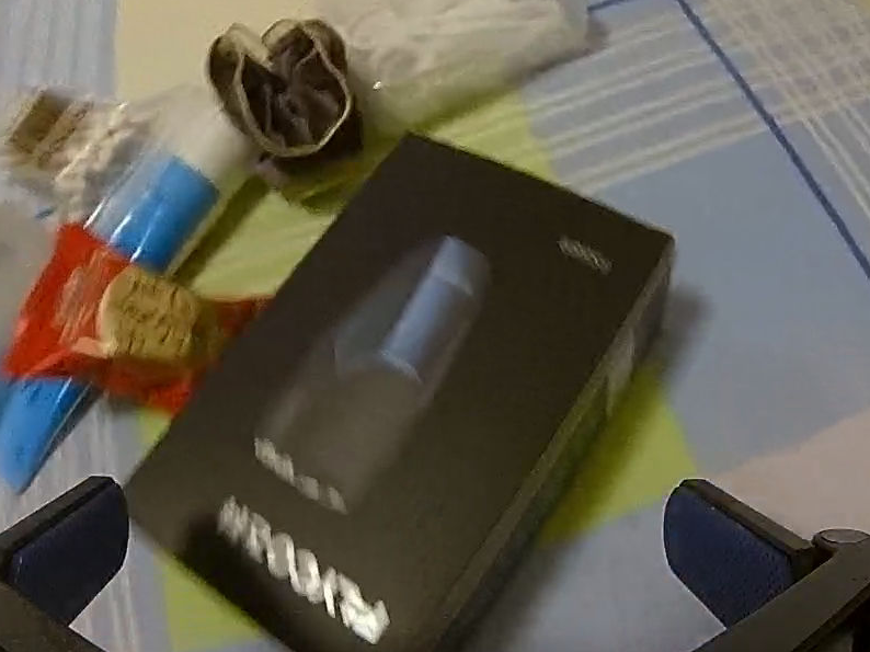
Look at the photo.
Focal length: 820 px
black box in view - YES.
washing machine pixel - Not found.
